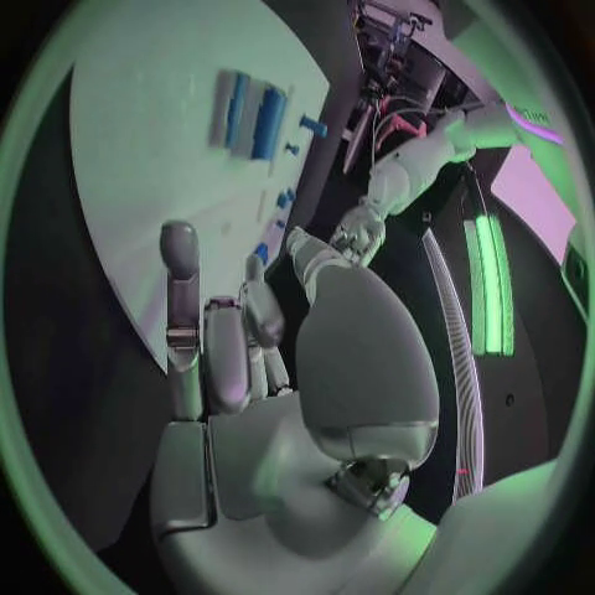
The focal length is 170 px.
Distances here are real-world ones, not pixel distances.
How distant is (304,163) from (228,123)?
28.4cm

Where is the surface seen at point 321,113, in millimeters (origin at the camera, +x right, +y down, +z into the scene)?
(62, -317, 272)

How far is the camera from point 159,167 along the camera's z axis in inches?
3.24

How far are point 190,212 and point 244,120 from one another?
3.34 inches

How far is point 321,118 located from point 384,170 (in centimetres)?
17.0

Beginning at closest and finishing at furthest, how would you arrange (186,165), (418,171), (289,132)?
(186,165) → (289,132) → (418,171)

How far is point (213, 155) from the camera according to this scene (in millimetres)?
123

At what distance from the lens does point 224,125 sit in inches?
4.43

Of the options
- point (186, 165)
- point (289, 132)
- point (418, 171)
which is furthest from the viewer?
point (418, 171)

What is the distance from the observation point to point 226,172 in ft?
0.491

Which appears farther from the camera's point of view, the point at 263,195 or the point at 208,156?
the point at 263,195

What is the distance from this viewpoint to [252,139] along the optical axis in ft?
0.443

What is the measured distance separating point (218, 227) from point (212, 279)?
0.066 m

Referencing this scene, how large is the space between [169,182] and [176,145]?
0.024 m

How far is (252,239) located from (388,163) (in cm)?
34.2

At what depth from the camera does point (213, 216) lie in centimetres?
16.5

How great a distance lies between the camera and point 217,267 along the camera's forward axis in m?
0.221

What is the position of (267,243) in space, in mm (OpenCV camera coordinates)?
(-60, -101, 379)

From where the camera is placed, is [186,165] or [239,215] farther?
[239,215]

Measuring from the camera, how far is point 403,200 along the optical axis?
31.1 centimetres

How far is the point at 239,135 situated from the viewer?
0.122 m

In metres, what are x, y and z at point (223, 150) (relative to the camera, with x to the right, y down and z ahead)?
(-0.067, -0.114, 0.129)

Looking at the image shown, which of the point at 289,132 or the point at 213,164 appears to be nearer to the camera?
the point at 213,164
